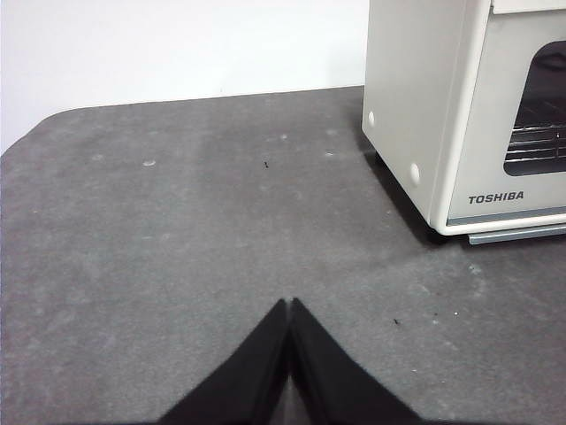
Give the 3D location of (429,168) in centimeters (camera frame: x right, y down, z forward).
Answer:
(10.2, -3.2, 29.3)

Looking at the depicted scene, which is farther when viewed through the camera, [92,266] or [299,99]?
[299,99]

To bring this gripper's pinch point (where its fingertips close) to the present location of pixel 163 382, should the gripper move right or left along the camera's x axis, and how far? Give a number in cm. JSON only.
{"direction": "left", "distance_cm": 7.6}

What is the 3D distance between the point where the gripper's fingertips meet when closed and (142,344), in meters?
0.18

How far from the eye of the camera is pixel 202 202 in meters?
0.41

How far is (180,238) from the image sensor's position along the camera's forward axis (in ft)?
1.18

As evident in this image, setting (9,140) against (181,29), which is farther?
(9,140)

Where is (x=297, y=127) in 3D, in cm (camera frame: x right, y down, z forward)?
(1.1, -12.0, 56.5)

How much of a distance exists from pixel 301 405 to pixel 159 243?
7.61 inches

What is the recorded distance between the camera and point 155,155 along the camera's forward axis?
1.671 feet

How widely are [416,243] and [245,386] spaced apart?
0.28 m

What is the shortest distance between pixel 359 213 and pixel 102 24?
51.7 cm

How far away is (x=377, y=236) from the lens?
0.35m

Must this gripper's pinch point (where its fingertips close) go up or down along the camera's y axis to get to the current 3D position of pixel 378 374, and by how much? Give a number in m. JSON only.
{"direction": "down", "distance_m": 0.065}

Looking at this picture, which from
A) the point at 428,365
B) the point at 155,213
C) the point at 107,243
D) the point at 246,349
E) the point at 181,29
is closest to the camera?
the point at 246,349

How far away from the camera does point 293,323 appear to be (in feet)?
0.34

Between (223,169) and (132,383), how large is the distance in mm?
276

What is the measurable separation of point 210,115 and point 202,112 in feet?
0.07

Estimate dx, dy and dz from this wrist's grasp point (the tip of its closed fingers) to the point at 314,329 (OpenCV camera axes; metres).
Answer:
(0.005, -0.001, -0.026)

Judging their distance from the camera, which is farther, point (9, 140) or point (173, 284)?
point (9, 140)

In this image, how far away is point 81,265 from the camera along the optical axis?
1.096 ft

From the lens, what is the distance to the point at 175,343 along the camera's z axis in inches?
10.34

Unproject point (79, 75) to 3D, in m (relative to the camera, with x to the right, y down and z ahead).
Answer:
(-0.342, -0.223, 0.655)

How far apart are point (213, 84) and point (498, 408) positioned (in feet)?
2.04

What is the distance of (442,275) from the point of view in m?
0.30

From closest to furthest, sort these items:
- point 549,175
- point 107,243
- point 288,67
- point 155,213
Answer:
point 549,175
point 107,243
point 155,213
point 288,67

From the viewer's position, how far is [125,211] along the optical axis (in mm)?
401
